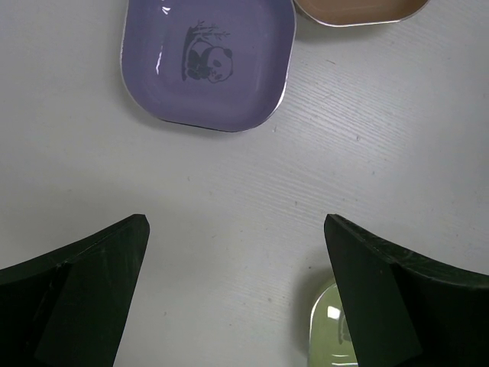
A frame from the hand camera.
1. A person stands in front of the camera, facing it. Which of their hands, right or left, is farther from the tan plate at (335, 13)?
Right
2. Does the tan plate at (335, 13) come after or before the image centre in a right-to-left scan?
Before
